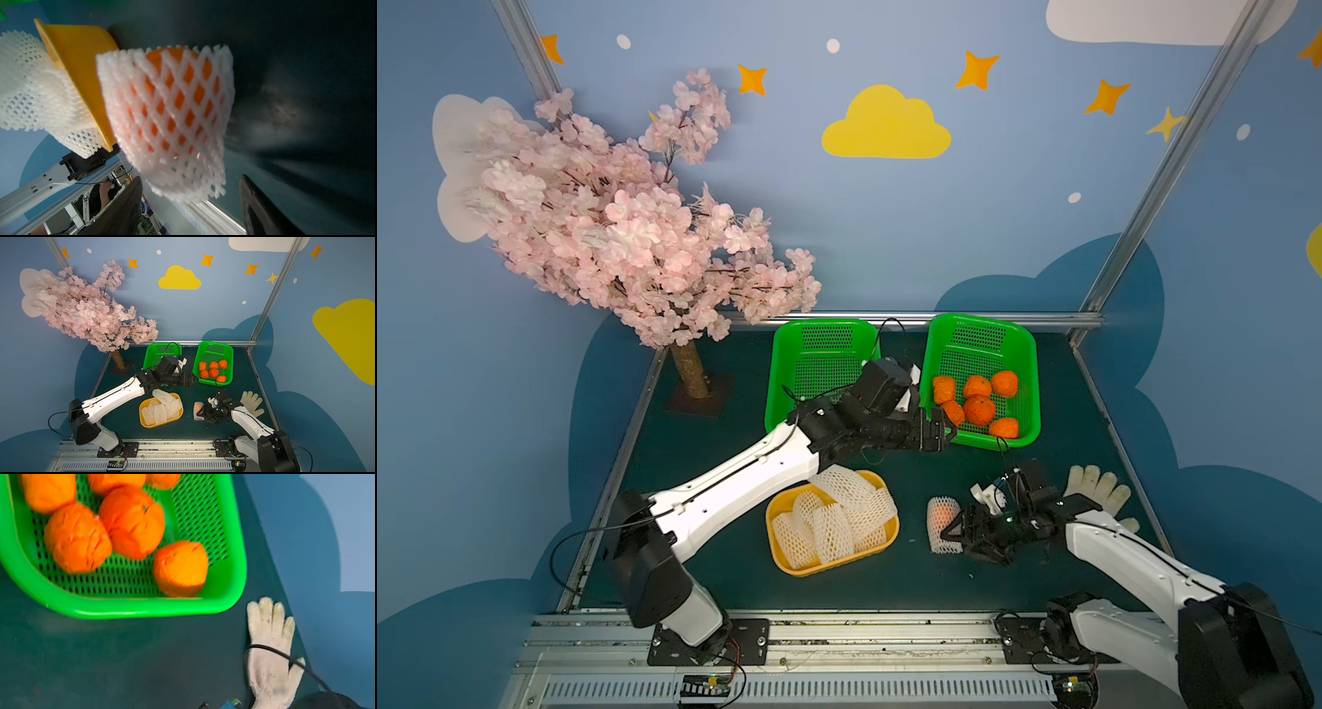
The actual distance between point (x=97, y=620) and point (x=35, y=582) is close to 12.2 cm.
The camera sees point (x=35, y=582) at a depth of 22.8 cm.
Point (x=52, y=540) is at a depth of 29.1 cm.
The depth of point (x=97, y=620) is 34.3 cm.
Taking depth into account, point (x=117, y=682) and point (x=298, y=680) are 33.3 cm apart.
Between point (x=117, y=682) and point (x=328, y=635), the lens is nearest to point (x=117, y=682).
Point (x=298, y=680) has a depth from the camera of 50.9 cm.
